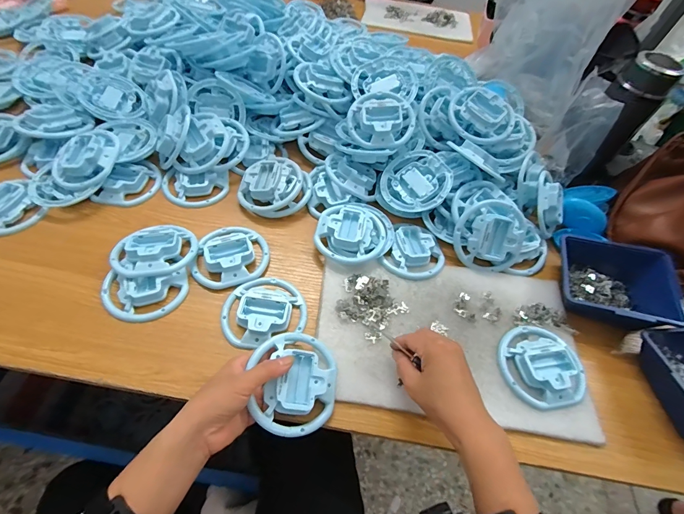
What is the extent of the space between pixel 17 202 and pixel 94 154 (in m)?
0.120

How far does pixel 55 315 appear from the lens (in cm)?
42.6

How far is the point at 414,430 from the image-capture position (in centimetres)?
39.1

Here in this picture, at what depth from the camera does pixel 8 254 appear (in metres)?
0.465

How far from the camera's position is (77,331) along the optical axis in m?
0.414

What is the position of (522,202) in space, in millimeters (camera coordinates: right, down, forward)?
(280, -85, 549)

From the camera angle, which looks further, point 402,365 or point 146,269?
point 146,269

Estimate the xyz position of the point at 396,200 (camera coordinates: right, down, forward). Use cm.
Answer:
(8.1, -8.5, 52.9)

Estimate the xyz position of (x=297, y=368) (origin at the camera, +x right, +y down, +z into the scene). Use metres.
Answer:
(-0.048, 0.121, 0.383)

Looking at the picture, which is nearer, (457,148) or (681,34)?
(457,148)

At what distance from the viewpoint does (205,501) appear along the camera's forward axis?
1.852 feet

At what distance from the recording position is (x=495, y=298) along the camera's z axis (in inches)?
19.11

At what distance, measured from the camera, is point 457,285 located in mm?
496

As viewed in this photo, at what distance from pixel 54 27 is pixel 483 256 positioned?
3.063ft

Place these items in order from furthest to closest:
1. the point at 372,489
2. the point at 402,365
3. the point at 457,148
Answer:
1. the point at 372,489
2. the point at 457,148
3. the point at 402,365

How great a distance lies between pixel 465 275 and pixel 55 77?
28.64 inches

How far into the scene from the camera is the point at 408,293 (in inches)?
18.84

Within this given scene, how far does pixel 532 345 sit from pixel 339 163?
0.373 meters

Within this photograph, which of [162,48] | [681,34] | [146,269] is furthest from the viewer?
[681,34]

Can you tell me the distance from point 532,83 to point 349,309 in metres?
0.532

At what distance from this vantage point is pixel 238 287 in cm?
45.7

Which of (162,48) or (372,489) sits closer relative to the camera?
(162,48)

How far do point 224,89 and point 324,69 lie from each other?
169 mm
